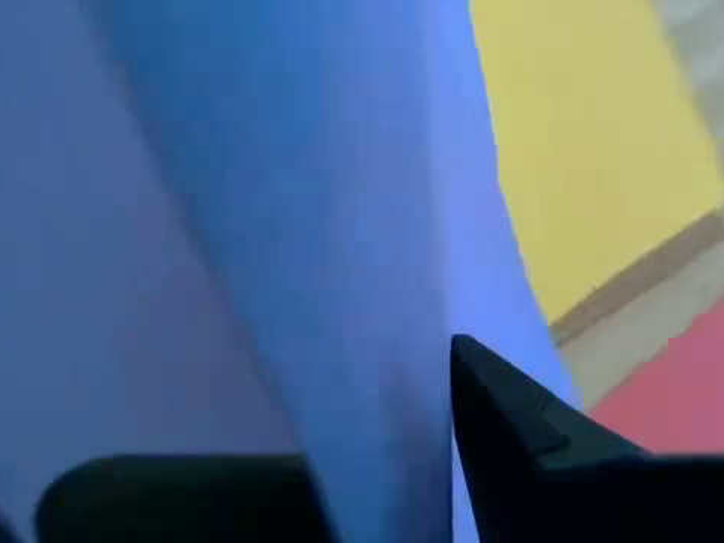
Q1. Tell me if the point at (649, 121) is beyond 60 cm from the camera. (yes/no)
A1. No

Q2. How far back from the lens is the point at (706, 368)? In centimeters, please. Answer in a sentence.
A2. From the look of it, the point at (706, 368) is 33.3 cm from the camera.

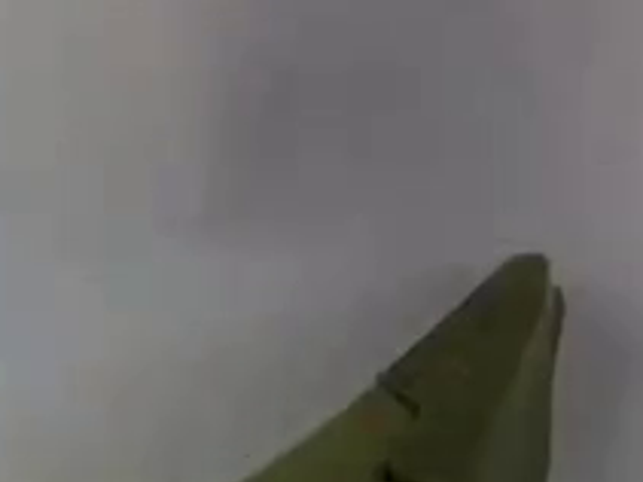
Q3. Tell me if the point at (339, 379) is beyond 18 cm from the camera. (yes/no)
A3. No

Q4. How far back from the lens is the point at (254, 251)? In centimeters, please. Answer in a sentence.
A4. From the look of it, the point at (254, 251) is 11.3 cm from the camera.

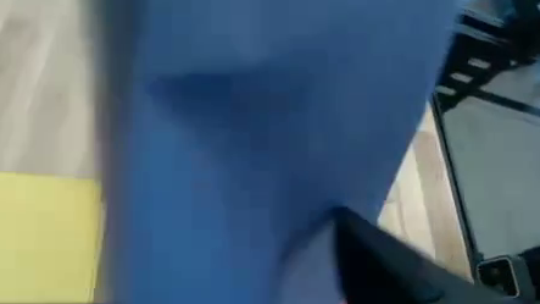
Q5. Tell me if the point at (43, 111) is beyond 20 cm from the camera. (yes/no)
A5. Yes

Q6. How far back from the lens is the point at (508, 55)? In centimeters, please. Answer in a sentence.
A6. From the look of it, the point at (508, 55) is 71.5 cm from the camera.

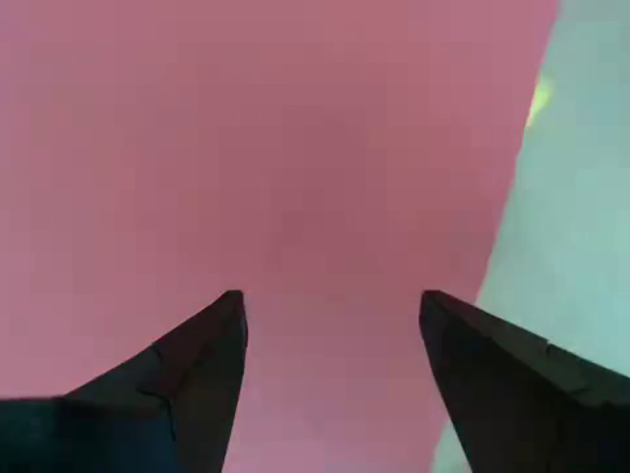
Q7. Tell me if the point at (30, 365) is beyond 5 cm from the camera. (yes/no)
A7. Yes

Q8. How far back from the lens is the point at (193, 302)? In centimeters, please. Answer in a sentence.
A8. From the look of it, the point at (193, 302) is 11.9 cm from the camera.

